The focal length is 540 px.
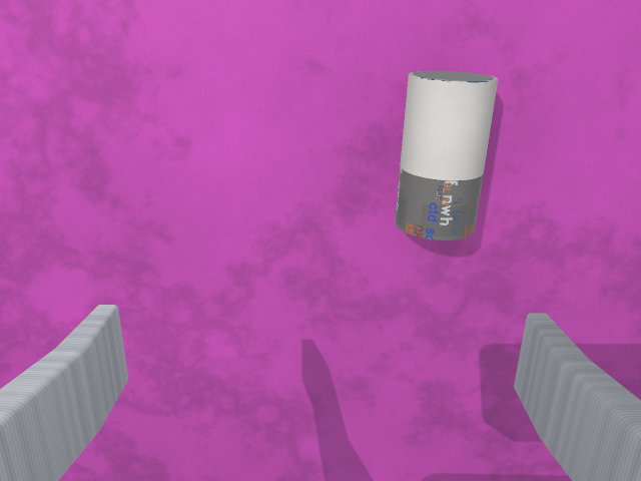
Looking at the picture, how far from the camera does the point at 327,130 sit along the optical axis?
0.230 m

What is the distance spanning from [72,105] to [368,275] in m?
0.148

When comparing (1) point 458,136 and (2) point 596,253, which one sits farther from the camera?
(2) point 596,253

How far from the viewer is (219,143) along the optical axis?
9.13 inches

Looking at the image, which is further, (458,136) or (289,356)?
(289,356)

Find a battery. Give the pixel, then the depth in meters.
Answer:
[444, 152], 0.200 meters

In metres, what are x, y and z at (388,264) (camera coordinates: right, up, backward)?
(0.032, -0.011, -0.255)

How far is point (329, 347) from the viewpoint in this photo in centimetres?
27.3

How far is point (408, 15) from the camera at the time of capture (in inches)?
8.34

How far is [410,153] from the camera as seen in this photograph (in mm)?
209

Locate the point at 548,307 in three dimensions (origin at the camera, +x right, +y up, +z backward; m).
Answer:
(0.111, -0.032, -0.264)

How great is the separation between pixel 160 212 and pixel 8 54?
8.6 cm

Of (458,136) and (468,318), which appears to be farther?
(468,318)

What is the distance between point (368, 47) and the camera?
0.216 metres

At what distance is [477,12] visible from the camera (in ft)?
0.693

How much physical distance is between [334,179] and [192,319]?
9.9 cm

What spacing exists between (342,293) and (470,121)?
0.340 ft

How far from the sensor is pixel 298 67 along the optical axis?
219mm
